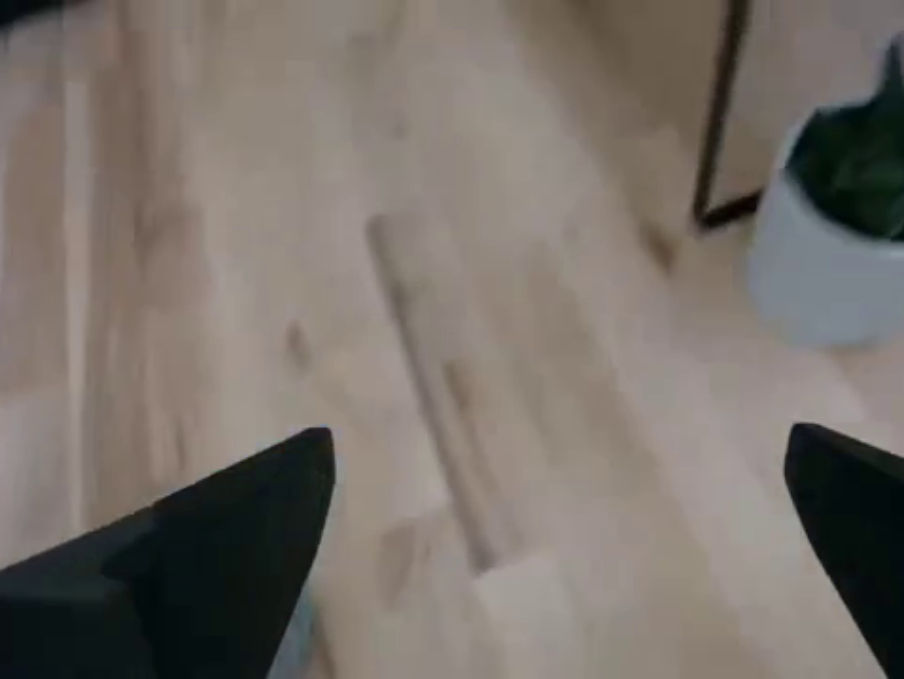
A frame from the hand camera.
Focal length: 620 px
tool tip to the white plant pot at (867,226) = 0.156 meters
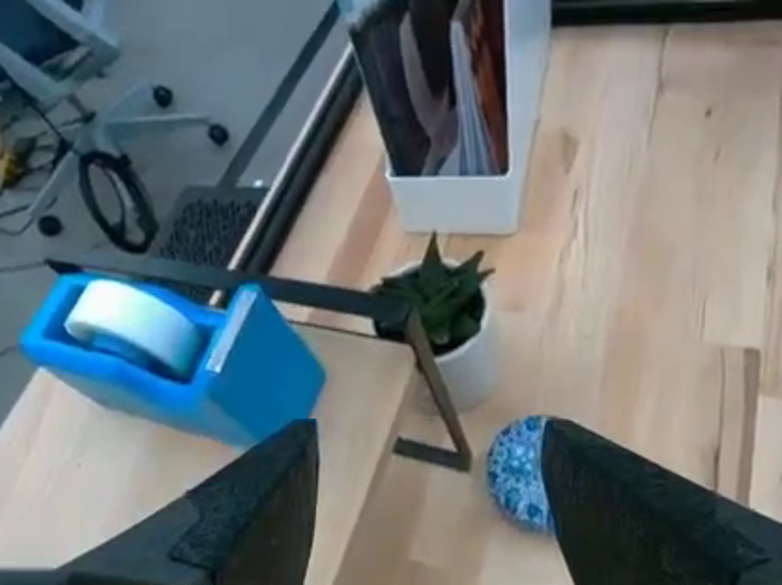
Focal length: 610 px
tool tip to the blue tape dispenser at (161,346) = 0.160 meters
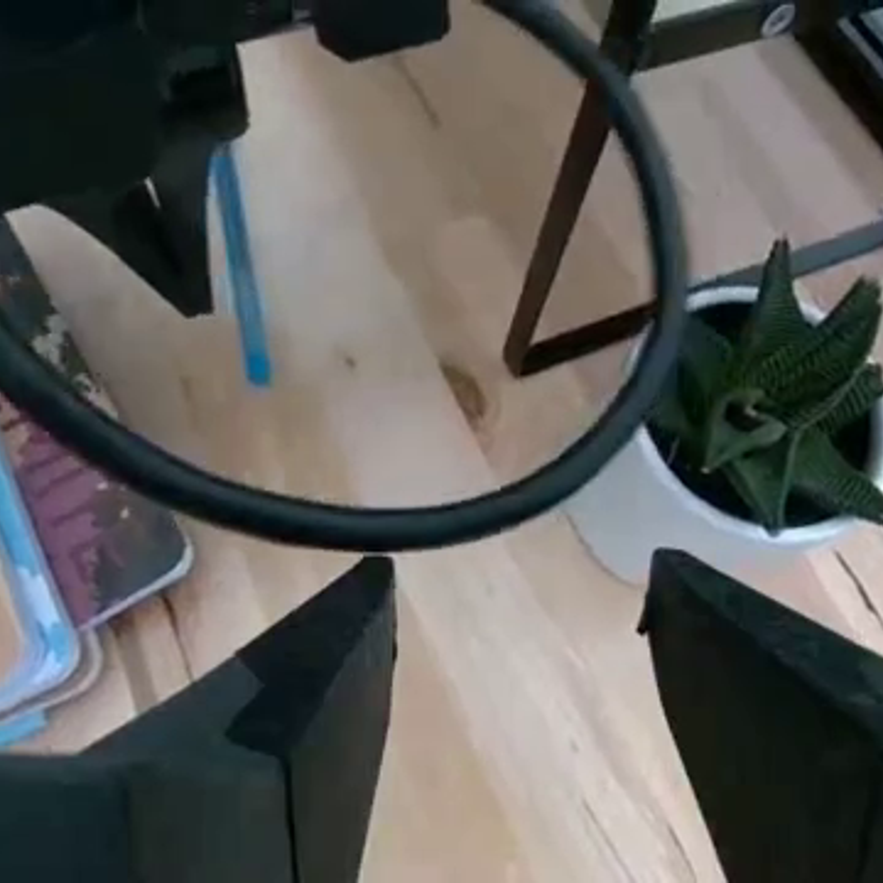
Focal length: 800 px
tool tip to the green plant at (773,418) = 0.114 meters
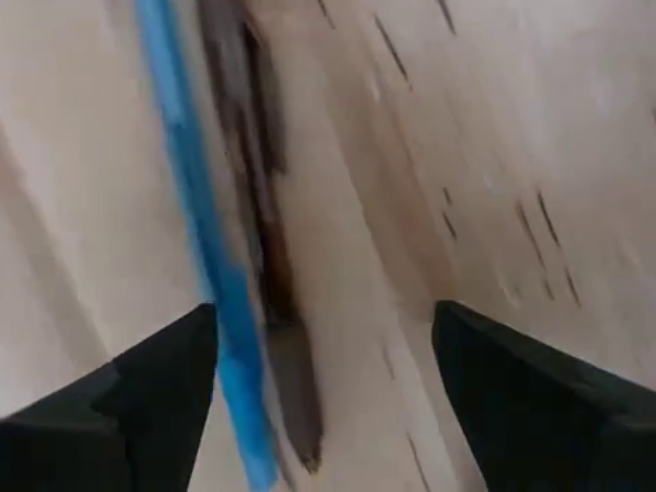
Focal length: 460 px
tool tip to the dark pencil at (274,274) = 0.020 meters
